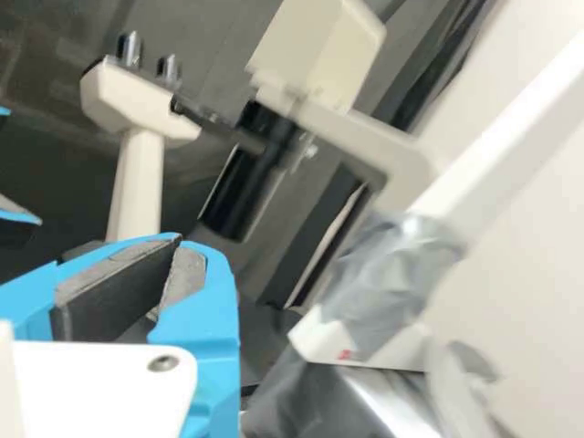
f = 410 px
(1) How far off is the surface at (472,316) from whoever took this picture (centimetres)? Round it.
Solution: Close to 79 centimetres.
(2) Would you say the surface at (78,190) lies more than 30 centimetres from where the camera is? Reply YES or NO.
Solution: YES
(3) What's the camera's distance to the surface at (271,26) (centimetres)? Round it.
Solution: Looks like 30 centimetres.
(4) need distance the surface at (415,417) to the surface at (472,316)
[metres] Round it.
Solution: It comes to 0.66 metres.
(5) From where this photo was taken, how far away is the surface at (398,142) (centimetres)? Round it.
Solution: It's roughly 22 centimetres from the lens.
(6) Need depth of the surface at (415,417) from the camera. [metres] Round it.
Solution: Close to 0.20 metres.
